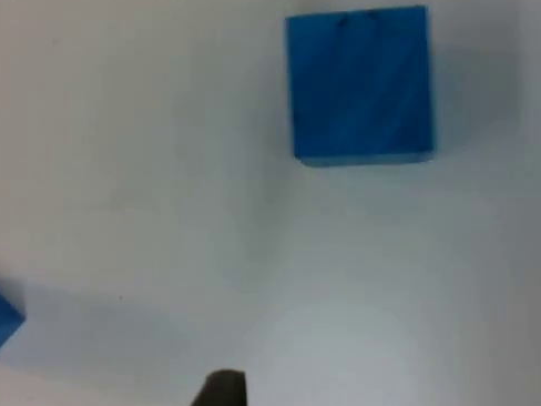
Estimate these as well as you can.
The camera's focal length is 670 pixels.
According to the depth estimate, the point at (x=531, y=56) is 27.4cm from the camera.
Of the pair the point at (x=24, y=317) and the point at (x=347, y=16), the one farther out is the point at (x=24, y=317).
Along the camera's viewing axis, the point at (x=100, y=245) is 29.8cm out.
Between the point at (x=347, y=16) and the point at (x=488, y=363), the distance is 14.6cm.
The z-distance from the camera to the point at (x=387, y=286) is 27.8cm.
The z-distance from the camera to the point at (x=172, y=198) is 29.4cm.
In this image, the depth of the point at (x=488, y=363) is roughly 27.0cm.
